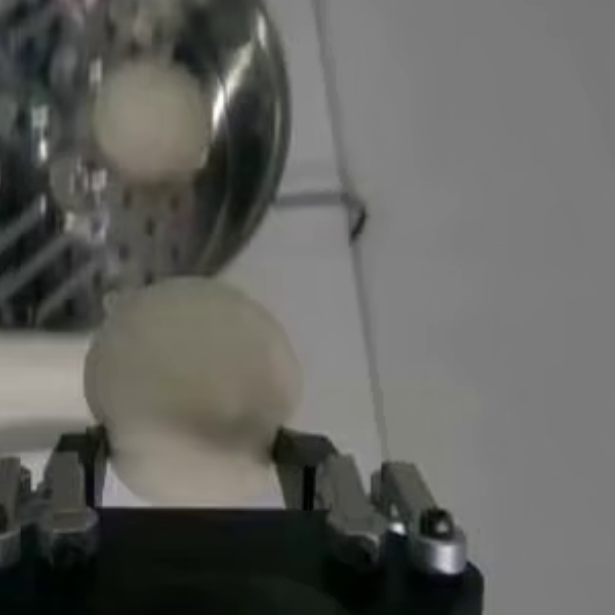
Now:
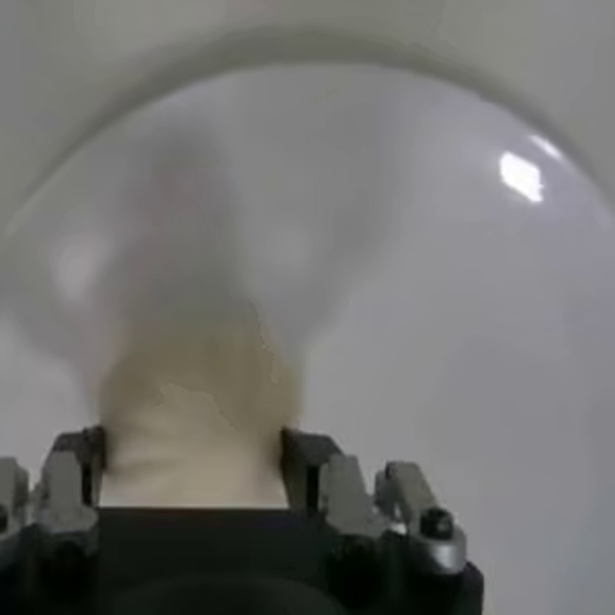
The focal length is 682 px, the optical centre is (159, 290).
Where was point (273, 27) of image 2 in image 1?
out of view
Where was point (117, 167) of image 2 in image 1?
out of view
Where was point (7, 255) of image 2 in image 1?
out of view
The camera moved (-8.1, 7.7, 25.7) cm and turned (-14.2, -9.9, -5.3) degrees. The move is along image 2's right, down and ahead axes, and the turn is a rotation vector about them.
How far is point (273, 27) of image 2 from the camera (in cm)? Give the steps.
Match in image 1: out of view, so can't triangulate
Depth by eye ≈ 26.1 cm
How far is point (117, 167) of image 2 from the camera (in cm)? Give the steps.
Match in image 1: out of view, so can't triangulate
Depth by eye ≈ 24.8 cm
